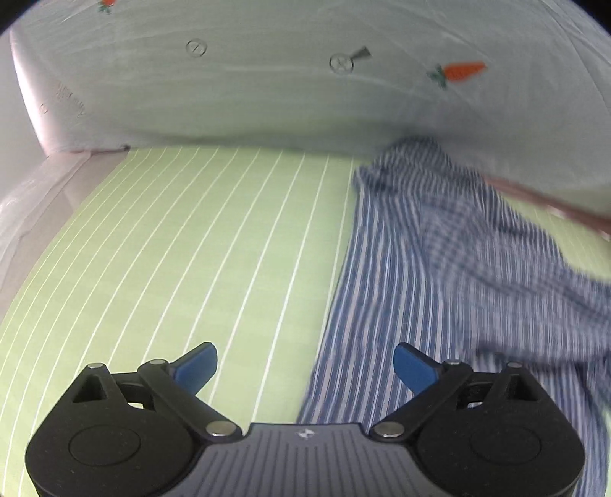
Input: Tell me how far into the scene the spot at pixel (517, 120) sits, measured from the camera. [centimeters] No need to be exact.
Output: 27 cm
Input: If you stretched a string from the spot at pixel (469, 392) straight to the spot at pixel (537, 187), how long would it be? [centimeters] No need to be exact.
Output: 50 cm
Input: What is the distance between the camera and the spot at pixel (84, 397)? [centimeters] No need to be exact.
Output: 7 cm
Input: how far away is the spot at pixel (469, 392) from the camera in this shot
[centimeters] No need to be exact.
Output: 8 cm
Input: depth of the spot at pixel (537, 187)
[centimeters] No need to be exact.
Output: 36 cm
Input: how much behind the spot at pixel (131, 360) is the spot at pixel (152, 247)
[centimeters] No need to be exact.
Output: 8 cm
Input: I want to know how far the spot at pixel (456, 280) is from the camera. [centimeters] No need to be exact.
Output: 24 cm
